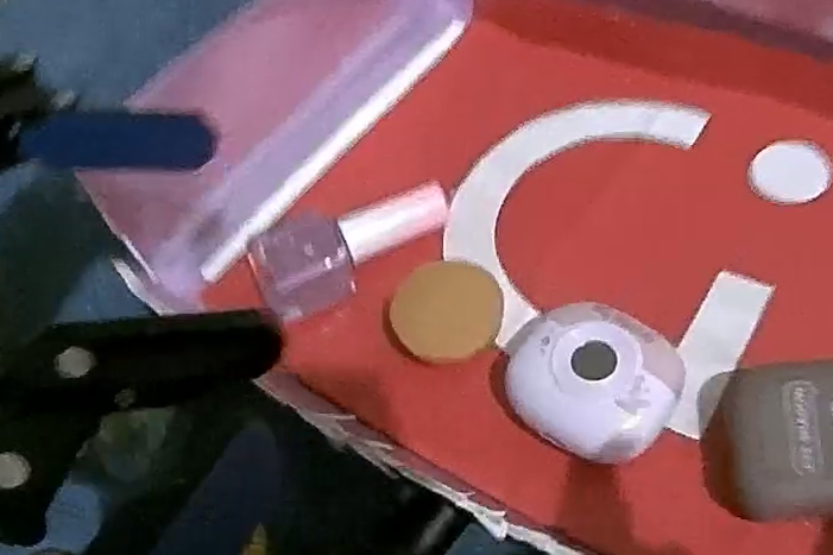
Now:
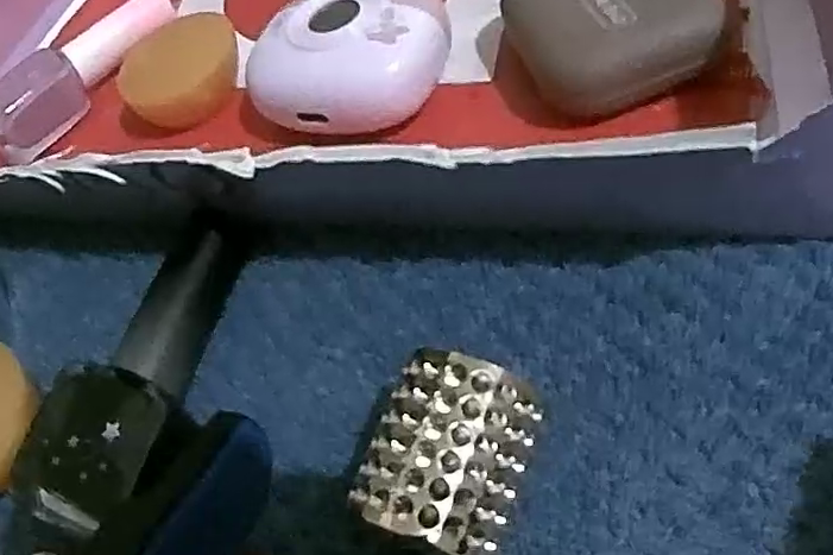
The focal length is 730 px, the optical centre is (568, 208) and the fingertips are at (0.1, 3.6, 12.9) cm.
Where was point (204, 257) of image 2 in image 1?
[436, 528]
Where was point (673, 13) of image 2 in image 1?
out of view
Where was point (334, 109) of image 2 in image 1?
[569, 440]
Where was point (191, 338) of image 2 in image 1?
out of view
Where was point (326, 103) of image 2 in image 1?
[564, 434]
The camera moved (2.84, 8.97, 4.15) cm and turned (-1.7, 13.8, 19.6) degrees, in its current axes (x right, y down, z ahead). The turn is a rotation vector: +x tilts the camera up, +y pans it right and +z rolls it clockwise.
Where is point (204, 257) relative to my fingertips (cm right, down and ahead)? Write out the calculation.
In image 1: (436, 528)
Lens distortion: too large to triangulate
Depth by eye ≈ 14.3 cm
Right of the camera ≈ -7.8 cm
Down from the camera ≈ 1.0 cm
From the fingertips = (right, down, depth) − fingertips = (-7.8, 1.0, 14.3) − (0.1, 3.6, 12.9) = (-7.9, -2.6, 1.4) cm
Would the fingertips close on that exact spot? no
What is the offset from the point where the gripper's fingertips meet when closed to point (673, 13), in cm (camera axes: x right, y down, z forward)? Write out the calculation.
In image 1: out of view, so can't triangulate
Depth by eye ≈ 16.1 cm
Right of the camera = (x − centre x) × depth ÷ focal length = (673 − 568) × 16.1 ÷ 730 = 2.3 cm
Down from the camera = (y − centre y) × depth ÷ focal length = (13 − 208) × 16.1 ÷ 730 = -4.3 cm
From the fingertips = (right, down, depth) − fingertips = (2.3, -4.3, 16.1) − (0.1, 3.6, 12.9) = (2.2, -7.9, 3.2) cm
Would the fingertips close on that exact spot? no
